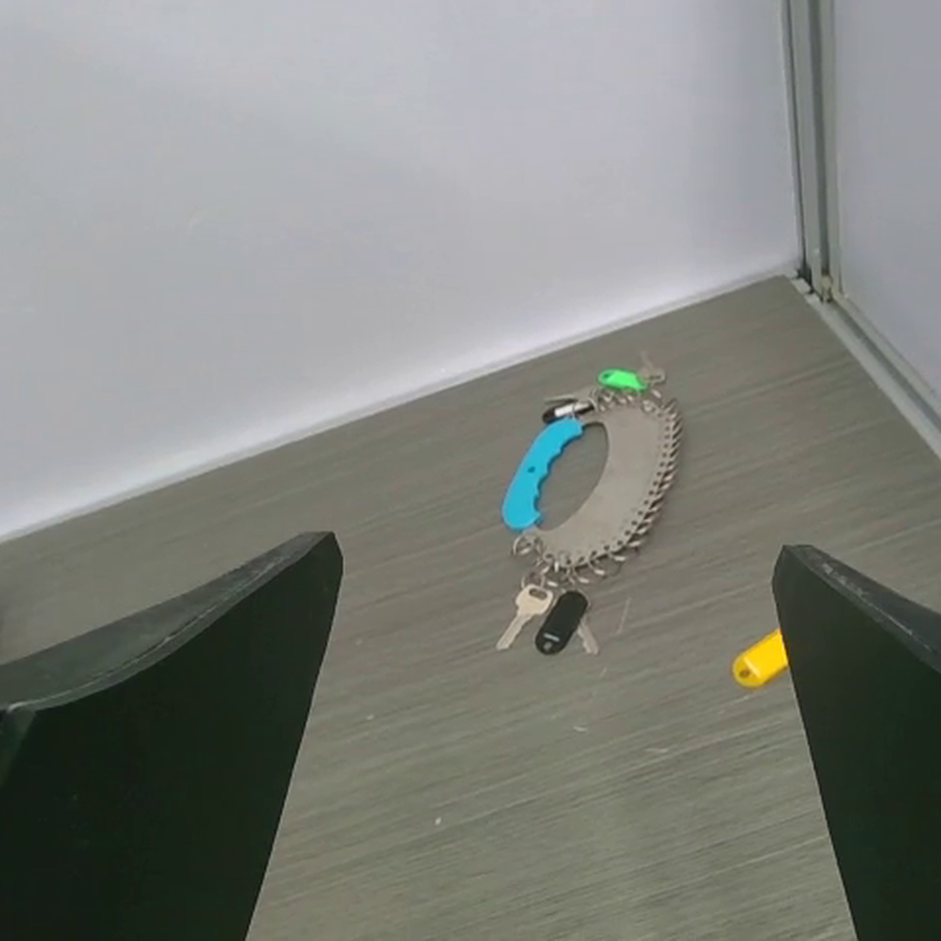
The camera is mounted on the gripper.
<question>Which of the blue curved plastic grip or the yellow-tagged key at pixel <765, 657> would a right-to-left scan of the image pass over first?</question>
<answer>the yellow-tagged key</answer>
<question>After a left-right flip of the image, is the yellow-tagged key at pixel <765, 657> to the left or right of the blue curved plastic grip?</question>
<answer>left</answer>
<question>To crop the yellow-tagged key at pixel <765, 657> out of the photo while keeping the blue curved plastic grip, which edge should you trim from: top or bottom?</question>
<answer>bottom</answer>
